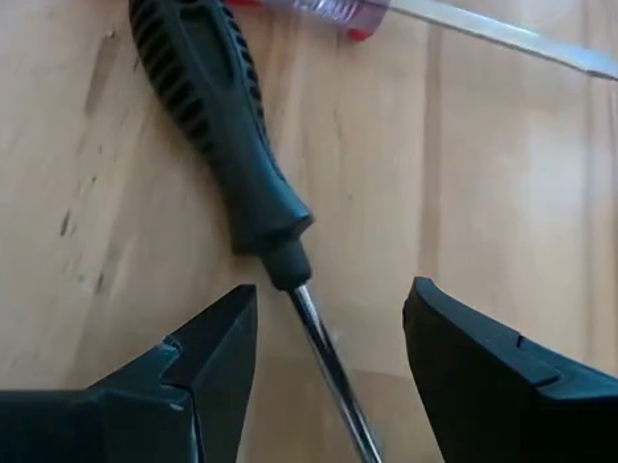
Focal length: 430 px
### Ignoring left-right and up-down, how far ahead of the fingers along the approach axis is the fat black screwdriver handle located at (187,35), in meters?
Roughly 0.019 meters

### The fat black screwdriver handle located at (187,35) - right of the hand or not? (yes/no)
No

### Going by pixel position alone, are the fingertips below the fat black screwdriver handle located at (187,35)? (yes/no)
Yes

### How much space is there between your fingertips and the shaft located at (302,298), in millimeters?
Roughly 7 millimeters

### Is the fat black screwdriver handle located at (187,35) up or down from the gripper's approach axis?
Up

